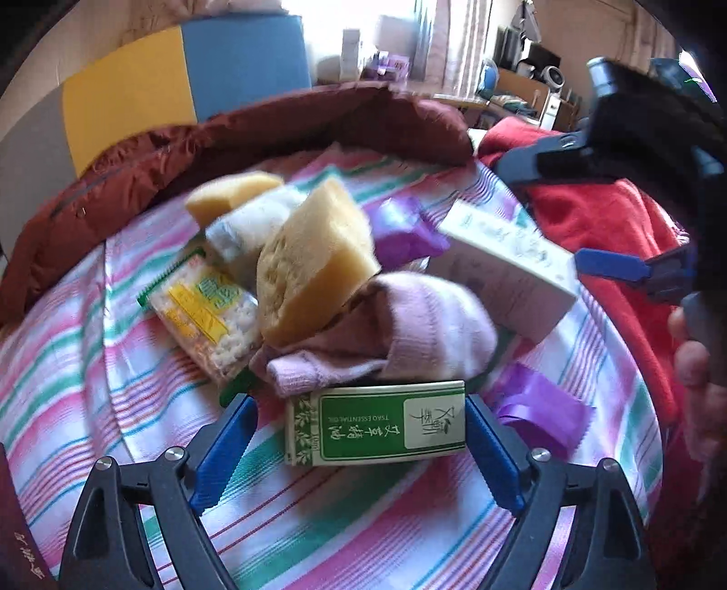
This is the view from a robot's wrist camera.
Operator: what depth is the green box at column 377, row 425 at
In cm, please. No need to be exact. Number only.
Robot: 10
Operator: What's the as-the-crow-flies distance from the green box at column 377, row 425 to the point at column 413, row 212, in cm? No need to be exact. Number only.
Robot: 12
Operator: the snack packet at column 204, row 313 vs the pink sock at column 409, row 331, which is further away
Robot: snack packet
Operator: What depth does the camera see the yellow sponge at column 313, row 259 at, in cm? No need to be exact. Number only.
Robot: 11
Operator: how far away is the striped sheet at column 318, row 522 from the camera in this shot
In cm, please. No need to be exact. Number only.
Robot: 10
Operator: How long would a straight line from the point at column 488, row 197 to the yellow sponge at column 313, row 259 be, in cm? No need to be exact. Number only.
Robot: 26
